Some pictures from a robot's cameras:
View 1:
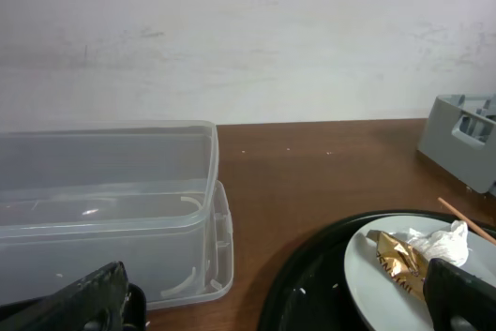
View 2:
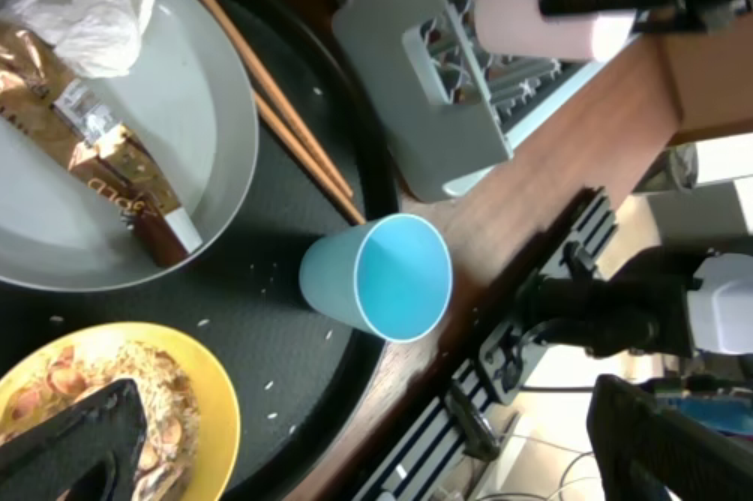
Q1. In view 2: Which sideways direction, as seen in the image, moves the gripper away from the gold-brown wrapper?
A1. right

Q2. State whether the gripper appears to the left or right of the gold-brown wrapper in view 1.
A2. left

